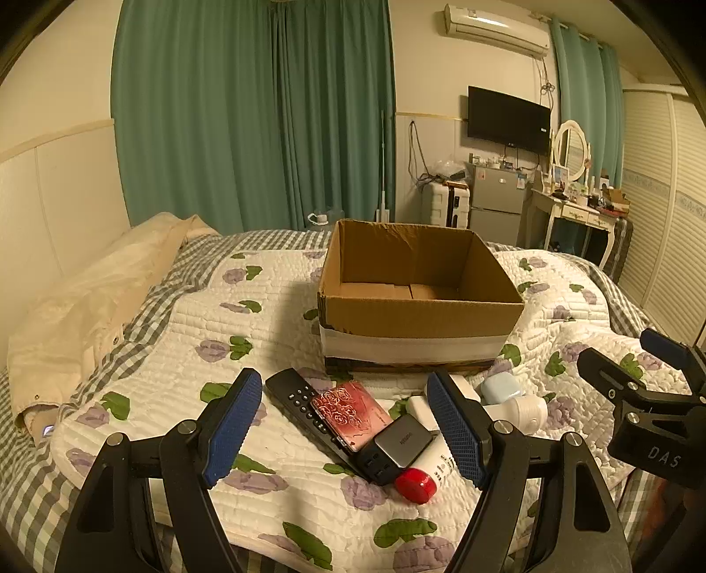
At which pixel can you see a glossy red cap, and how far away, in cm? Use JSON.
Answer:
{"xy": [414, 485], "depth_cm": 17.8}

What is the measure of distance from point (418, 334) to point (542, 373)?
7.70 inches

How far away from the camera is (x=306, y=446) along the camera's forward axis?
234mm

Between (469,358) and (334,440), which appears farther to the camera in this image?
(469,358)

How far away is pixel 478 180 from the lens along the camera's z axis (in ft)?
4.831

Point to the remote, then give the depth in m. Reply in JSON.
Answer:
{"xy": [293, 396], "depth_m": 0.264}

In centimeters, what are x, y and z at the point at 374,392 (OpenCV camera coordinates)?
(3.5, 10.4, 29.6)

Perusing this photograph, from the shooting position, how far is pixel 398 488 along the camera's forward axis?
192 millimetres

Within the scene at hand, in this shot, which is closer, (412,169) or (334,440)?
(334,440)

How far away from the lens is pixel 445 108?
156.0cm

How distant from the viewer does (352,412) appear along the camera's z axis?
25.6 cm

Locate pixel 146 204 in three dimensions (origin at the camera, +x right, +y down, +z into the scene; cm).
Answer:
(-79.0, -39.1, 83.0)

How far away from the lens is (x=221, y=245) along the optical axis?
58.5cm

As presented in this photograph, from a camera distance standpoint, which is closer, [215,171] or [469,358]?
[469,358]

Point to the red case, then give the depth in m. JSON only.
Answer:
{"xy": [350, 414], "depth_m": 0.252}

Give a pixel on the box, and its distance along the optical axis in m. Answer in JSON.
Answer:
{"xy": [419, 318], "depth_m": 0.246}

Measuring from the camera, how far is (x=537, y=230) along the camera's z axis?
1695 mm

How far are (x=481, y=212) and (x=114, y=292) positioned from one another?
6.220 feet

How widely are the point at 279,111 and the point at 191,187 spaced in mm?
1206

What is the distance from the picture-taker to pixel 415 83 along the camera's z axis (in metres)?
1.508

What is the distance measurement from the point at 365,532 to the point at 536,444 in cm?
16.5
